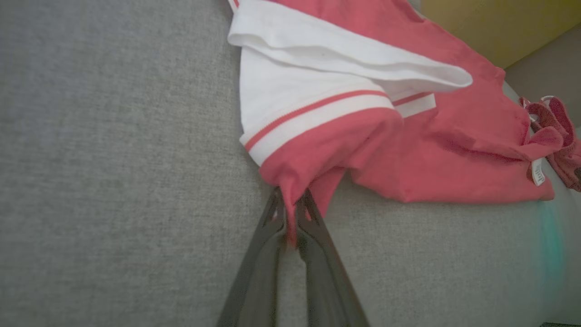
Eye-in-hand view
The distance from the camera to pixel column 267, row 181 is 10.0 cm.
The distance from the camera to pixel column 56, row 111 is 8.0 cm.
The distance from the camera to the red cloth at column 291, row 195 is 8.9 cm.
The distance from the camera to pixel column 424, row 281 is 14.3 cm.
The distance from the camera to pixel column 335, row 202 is 12.5 cm.
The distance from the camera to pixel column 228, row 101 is 11.3 cm.
